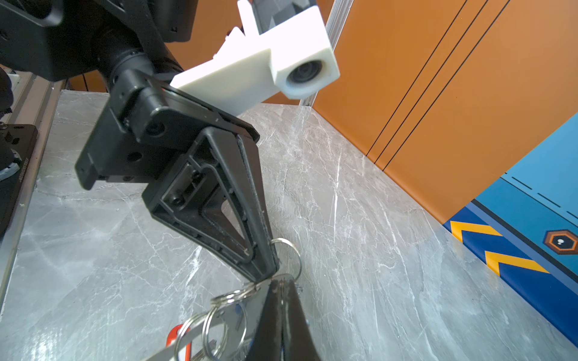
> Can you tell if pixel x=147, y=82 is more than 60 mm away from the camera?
Yes.
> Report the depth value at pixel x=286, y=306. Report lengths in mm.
About 75 mm.
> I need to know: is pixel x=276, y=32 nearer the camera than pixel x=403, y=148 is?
Yes.
